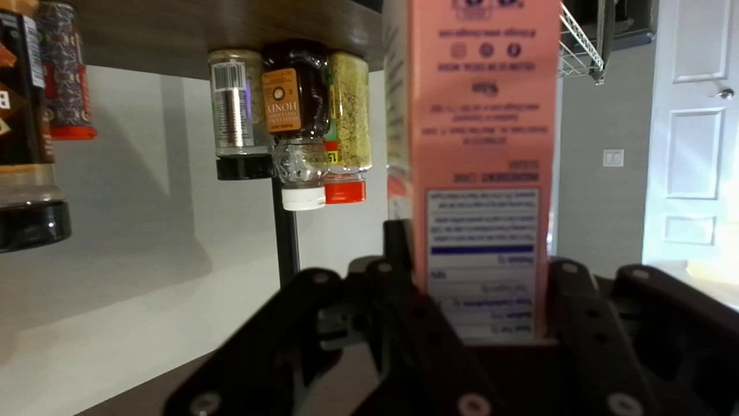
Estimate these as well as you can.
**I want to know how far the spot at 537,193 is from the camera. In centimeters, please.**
About 11.6 cm.

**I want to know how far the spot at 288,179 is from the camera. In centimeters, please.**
About 38.7 cm.

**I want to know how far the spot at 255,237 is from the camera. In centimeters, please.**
About 73.6 cm.

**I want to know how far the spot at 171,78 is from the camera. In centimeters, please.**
About 59.7 cm.

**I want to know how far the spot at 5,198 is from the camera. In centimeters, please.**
About 20.4 cm.

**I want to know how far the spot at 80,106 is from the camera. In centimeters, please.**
About 26.5 cm.

